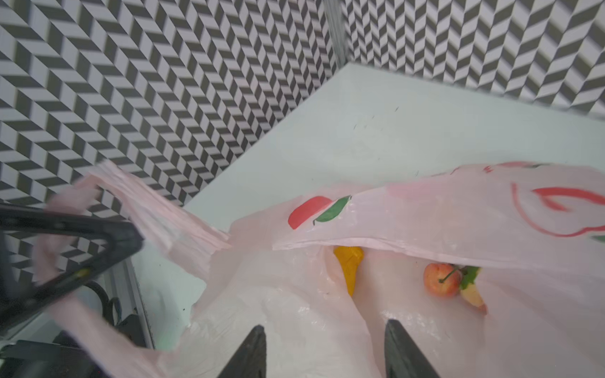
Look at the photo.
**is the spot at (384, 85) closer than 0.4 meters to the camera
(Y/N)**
N.

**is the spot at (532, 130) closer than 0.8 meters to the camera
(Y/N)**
Y.

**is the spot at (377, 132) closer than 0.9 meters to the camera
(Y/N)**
Y.

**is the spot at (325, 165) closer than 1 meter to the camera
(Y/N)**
Y.

